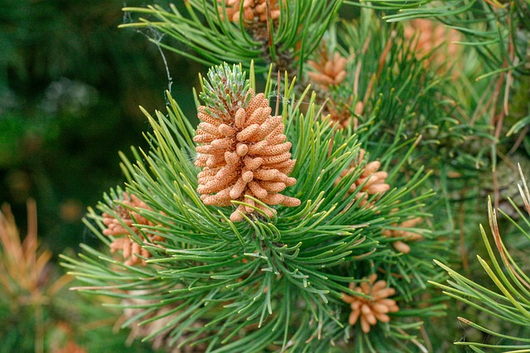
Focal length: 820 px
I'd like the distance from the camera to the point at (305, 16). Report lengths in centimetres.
33.0 centimetres.
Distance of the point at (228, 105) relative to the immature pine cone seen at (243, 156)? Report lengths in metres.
approx 0.019 metres
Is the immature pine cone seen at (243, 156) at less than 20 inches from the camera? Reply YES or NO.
YES.
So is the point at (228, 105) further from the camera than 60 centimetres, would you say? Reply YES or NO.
NO.
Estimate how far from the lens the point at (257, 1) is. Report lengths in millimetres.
The point at (257, 1) sits about 338 millimetres away.
